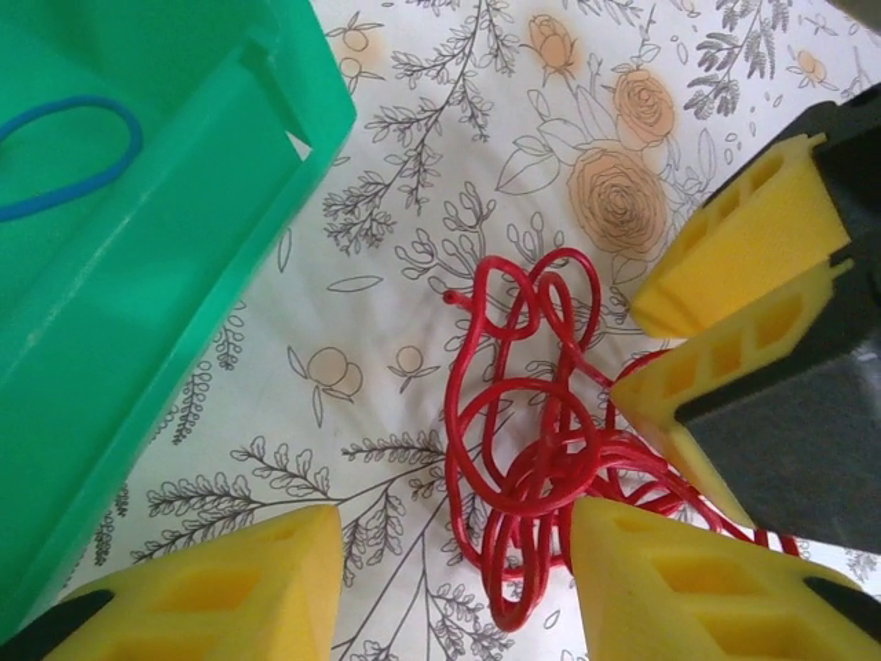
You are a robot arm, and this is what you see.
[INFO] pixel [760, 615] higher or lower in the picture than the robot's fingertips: lower
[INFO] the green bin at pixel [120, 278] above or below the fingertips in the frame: above
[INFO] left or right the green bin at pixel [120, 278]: left
